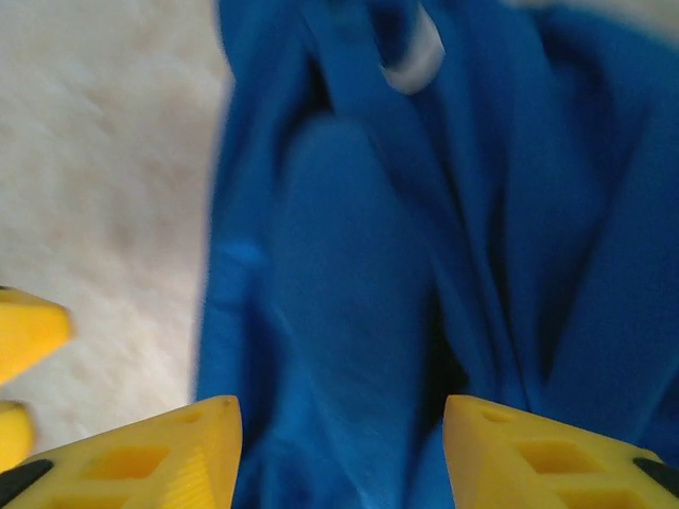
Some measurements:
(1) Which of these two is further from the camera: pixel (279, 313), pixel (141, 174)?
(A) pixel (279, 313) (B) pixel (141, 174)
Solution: (B) pixel (141, 174)
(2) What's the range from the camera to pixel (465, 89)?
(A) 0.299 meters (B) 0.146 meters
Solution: (B) 0.146 meters
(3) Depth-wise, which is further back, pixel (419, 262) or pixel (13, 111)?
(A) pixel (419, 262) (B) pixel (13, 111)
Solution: (B) pixel (13, 111)
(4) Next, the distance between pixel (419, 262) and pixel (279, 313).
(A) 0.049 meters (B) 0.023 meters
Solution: (A) 0.049 meters
